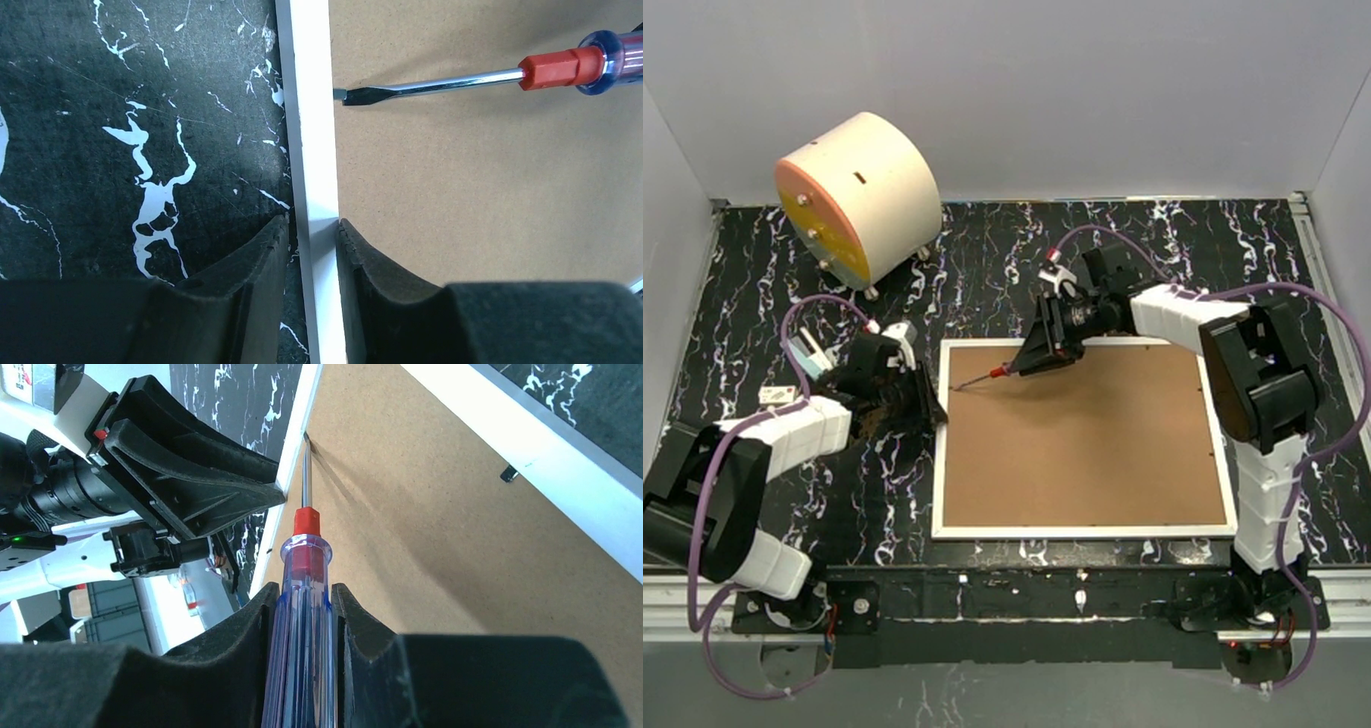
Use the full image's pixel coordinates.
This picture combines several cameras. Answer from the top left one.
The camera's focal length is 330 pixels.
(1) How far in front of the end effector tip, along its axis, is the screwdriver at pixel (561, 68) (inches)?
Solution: 1.2 in.
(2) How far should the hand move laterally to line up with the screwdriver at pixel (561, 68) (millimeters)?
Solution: Right: 96 mm.
